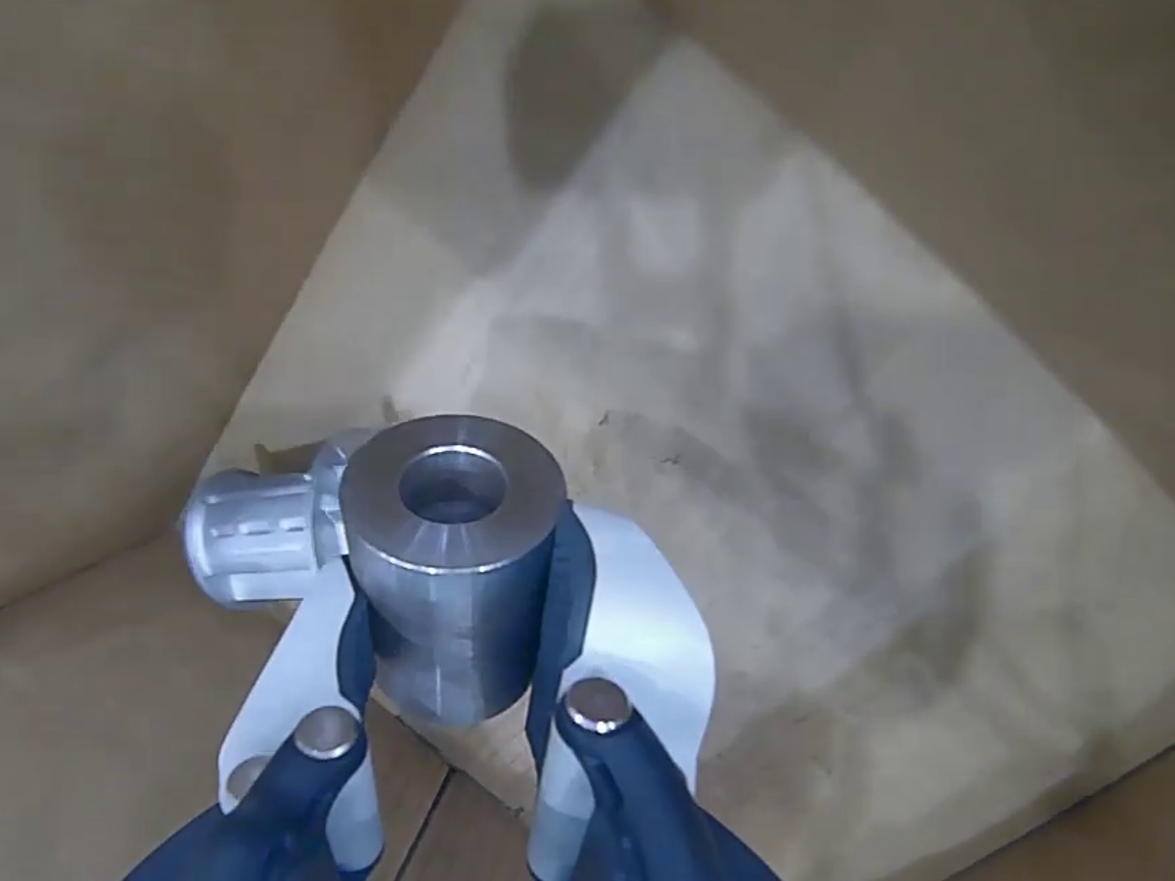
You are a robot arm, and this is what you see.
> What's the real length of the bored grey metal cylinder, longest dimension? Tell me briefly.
Roughly 57 mm at its longest.
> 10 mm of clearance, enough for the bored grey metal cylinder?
no
